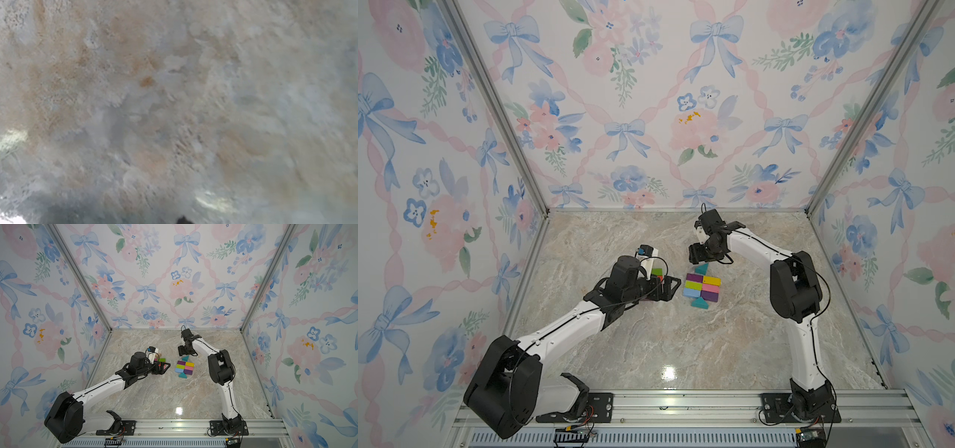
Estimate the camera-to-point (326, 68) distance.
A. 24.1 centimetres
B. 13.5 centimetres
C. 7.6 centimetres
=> B. 13.5 centimetres
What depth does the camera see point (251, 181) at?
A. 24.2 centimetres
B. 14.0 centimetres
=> B. 14.0 centimetres
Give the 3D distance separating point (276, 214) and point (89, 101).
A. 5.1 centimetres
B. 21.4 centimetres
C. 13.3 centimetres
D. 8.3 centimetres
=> D. 8.3 centimetres
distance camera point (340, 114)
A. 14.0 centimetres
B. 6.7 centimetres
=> A. 14.0 centimetres
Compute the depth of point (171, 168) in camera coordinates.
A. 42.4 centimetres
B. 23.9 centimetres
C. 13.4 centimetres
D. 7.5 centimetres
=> C. 13.4 centimetres
